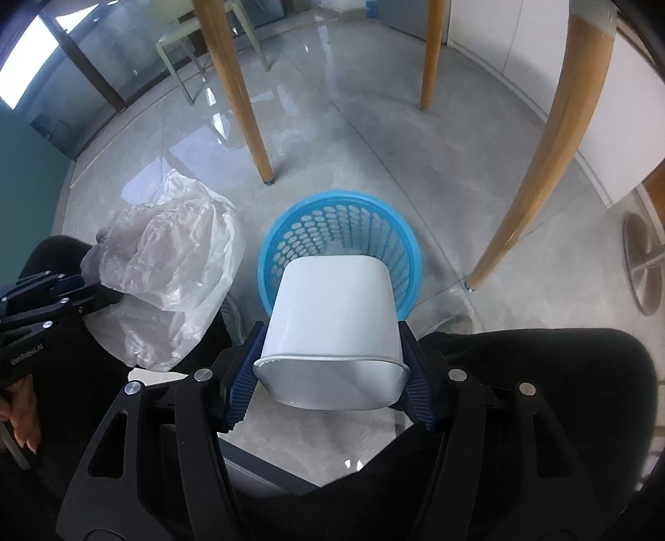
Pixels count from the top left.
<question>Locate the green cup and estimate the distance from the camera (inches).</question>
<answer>Not found.</answer>
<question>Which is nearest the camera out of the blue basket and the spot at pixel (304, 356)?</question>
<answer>The spot at pixel (304, 356).</answer>
